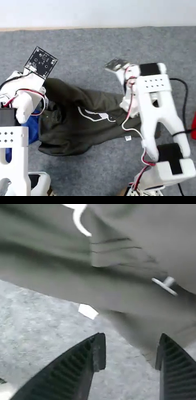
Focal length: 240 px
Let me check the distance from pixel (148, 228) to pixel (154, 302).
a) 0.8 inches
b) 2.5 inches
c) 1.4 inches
b
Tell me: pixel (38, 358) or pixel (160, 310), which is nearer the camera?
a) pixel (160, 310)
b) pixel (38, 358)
a
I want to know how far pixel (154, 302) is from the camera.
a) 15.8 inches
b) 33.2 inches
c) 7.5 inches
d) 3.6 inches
c
